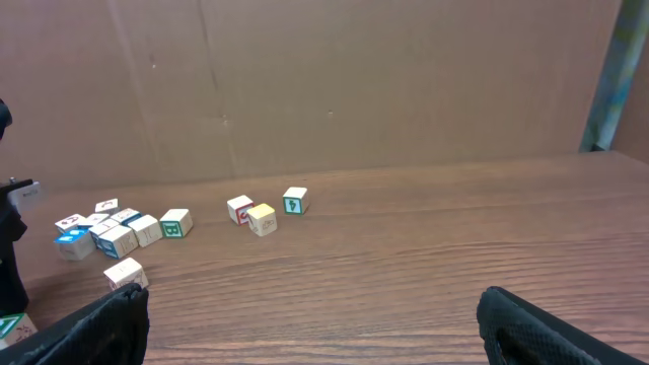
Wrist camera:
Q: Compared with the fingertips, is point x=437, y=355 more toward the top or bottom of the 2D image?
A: Point x=437, y=355 is nearer the bottom of the 2D image than the fingertips.
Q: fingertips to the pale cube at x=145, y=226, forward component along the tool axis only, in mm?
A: 306 millimeters.
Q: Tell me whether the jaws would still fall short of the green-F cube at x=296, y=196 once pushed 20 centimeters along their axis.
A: Yes
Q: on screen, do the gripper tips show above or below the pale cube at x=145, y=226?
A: In the picture, the gripper tips are below the pale cube at x=145, y=226.
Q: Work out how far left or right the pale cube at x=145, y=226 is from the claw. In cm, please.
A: 24.2 centimeters to the left to line up with the pale cube at x=145, y=226.
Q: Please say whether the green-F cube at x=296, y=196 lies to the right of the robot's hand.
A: No
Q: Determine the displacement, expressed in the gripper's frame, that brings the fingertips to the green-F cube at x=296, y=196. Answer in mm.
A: Using the gripper's own axes, the move from the fingertips to the green-F cube at x=296, y=196 is 39 millimeters to the left, 150 millimeters down and 359 millimeters forward.
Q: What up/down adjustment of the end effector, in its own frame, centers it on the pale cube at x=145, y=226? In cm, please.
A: The TCP, moving up or down in the gripper's frame to center on the pale cube at x=145, y=226, needs to go 17.0 centimeters down.
